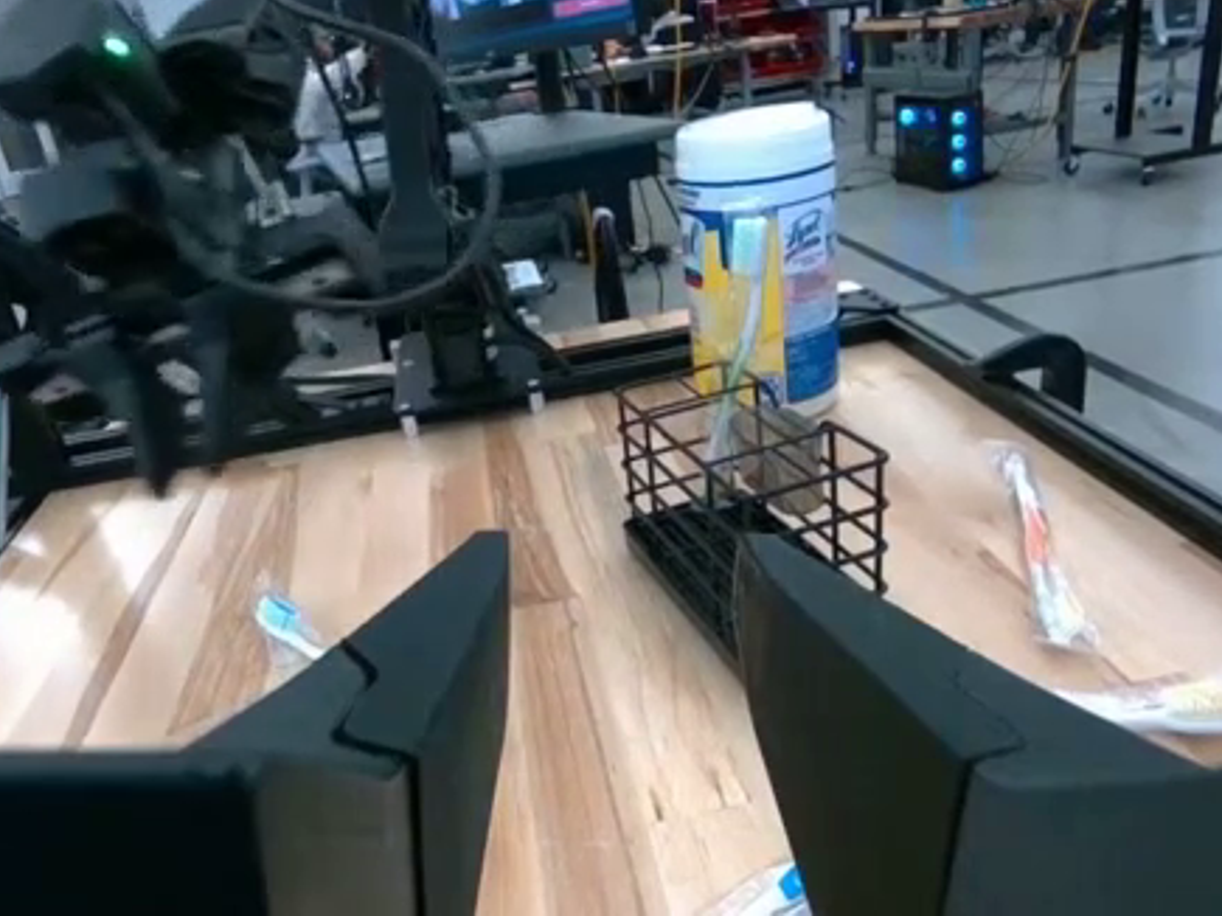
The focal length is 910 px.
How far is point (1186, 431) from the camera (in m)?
2.229
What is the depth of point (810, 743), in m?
0.082
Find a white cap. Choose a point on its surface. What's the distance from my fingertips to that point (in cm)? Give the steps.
Where the fingertips would meet: pixel (629, 571), depth ≈ 10.9 cm
White cap: pixel (771, 141), depth ≈ 59.4 cm
Forward = object depth - fingertip depth = 59.4 - 10.9 = 48.5 cm
Right of the fingertips ≈ 14.0 cm
Down from the fingertips ≈ -19.8 cm
Straight-line distance = √(forward² + right² + down²) = √(48.5² + 14.0² + (-19.8)²) = 54.2 cm
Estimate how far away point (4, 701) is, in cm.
49.6
